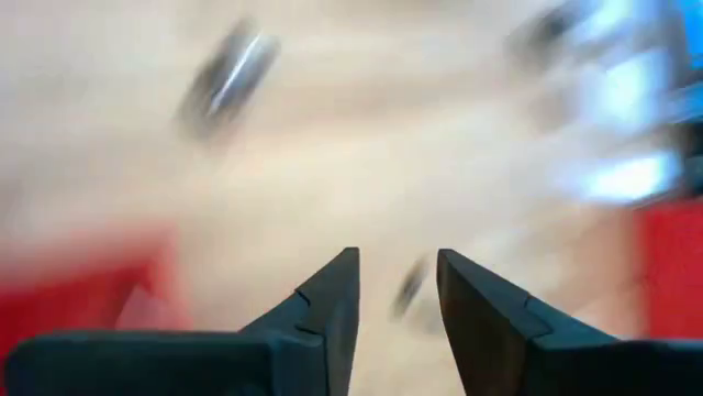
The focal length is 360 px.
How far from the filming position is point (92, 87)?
0.741 ft

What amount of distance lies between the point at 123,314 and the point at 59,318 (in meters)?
0.034

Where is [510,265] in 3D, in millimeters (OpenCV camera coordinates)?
(172, 71, 393)

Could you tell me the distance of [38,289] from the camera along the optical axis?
0.714 feet

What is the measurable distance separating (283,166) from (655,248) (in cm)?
53.1

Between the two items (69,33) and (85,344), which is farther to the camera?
(69,33)

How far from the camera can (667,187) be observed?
0.531 meters

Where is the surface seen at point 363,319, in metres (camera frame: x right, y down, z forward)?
(0.007, 0.105, 0.316)

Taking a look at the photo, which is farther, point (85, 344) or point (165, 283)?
point (165, 283)

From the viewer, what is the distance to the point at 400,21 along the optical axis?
0.323m

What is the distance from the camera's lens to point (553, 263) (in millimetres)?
424

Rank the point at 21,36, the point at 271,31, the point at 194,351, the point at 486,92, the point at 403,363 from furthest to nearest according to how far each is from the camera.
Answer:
the point at 486,92 → the point at 403,363 → the point at 271,31 → the point at 21,36 → the point at 194,351

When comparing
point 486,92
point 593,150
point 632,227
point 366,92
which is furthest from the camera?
point 632,227

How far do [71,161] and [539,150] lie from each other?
1.427 feet

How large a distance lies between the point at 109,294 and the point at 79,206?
0.060 metres

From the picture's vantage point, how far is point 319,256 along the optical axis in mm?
296

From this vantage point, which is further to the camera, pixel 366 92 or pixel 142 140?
pixel 366 92

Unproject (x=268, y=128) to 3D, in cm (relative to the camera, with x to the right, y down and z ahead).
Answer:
(-6.7, -5.7, 27.5)

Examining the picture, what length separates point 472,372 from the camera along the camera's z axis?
7.7 centimetres

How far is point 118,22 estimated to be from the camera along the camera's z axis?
0.231 metres

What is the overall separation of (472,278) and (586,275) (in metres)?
0.466

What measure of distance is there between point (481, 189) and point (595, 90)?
0.761 feet

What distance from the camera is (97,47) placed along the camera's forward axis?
226 millimetres
